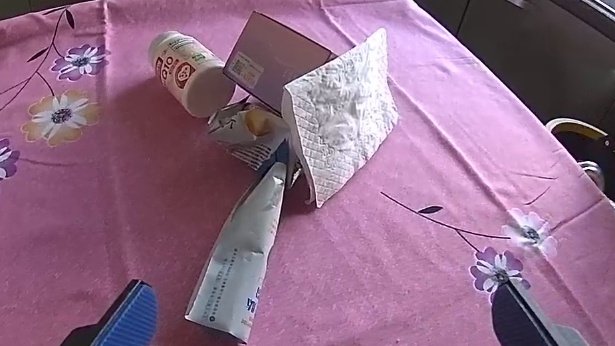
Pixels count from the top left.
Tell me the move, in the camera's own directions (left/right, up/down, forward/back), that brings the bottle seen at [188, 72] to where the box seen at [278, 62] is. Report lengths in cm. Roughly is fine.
Right: 7 cm; up: 0 cm; back: 2 cm.
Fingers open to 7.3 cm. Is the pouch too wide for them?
No.
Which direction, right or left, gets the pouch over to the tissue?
Right.
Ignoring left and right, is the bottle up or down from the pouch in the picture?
Up.
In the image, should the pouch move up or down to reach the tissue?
Up.
